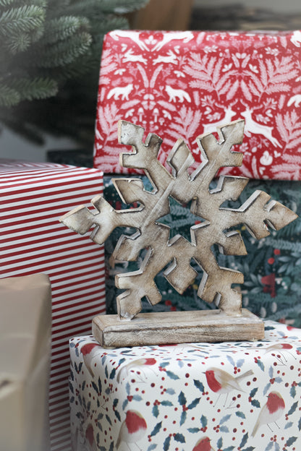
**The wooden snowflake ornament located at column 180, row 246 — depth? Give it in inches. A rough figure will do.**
I'd estimate 30 inches.

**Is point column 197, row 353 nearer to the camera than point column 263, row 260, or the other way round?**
The nearer one is point column 197, row 353.

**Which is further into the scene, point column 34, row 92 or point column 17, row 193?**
I'd go with point column 34, row 92.

